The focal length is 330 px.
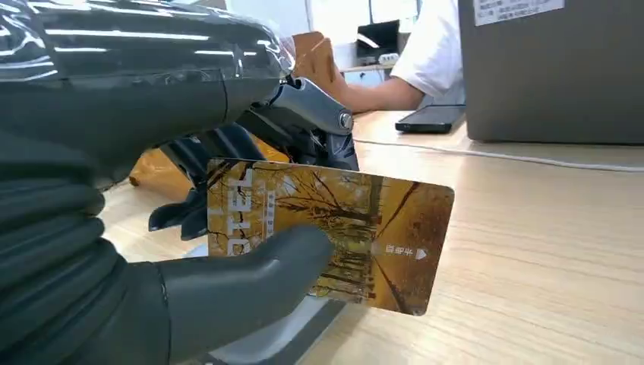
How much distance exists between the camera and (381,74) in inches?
95.22
